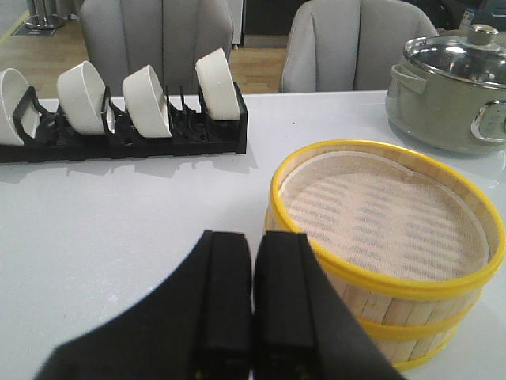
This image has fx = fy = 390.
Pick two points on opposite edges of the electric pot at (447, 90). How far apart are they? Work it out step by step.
Physical span ≈ 21.2 cm
Edge pixels: (445, 37), (445, 149)
Span in pixels = 149 - 37 = 112 px
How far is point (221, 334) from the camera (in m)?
0.07
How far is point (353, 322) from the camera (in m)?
0.08
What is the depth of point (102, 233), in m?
0.49
